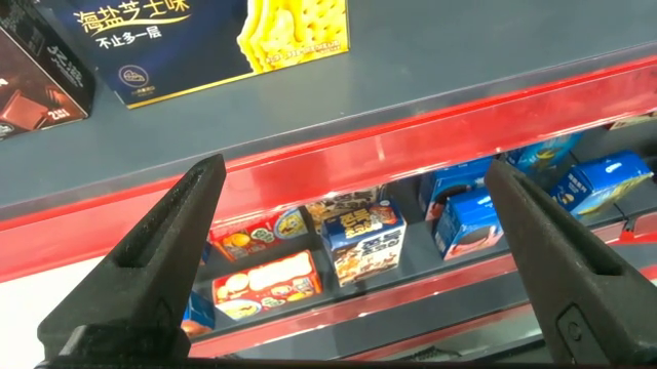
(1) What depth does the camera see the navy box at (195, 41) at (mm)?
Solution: about 195 mm
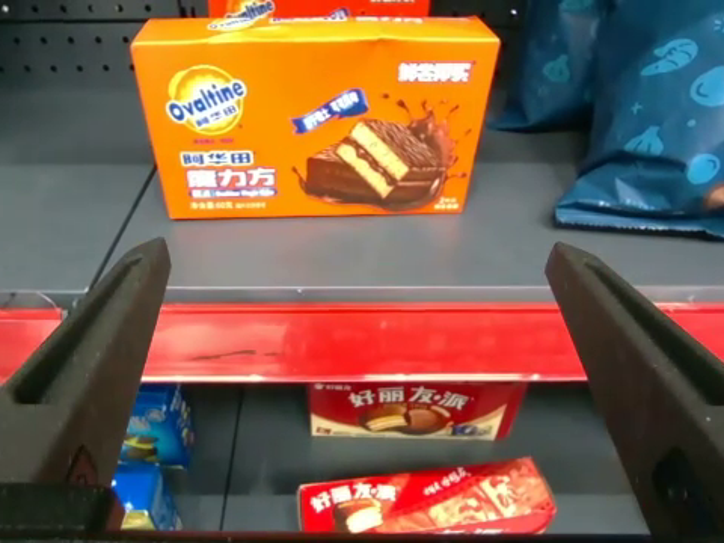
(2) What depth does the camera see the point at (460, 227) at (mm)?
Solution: about 336 mm
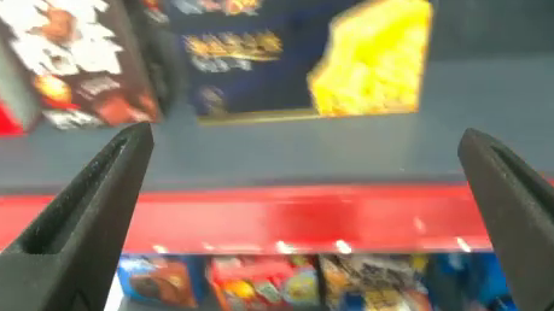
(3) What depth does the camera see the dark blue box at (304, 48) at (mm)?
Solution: about 242 mm
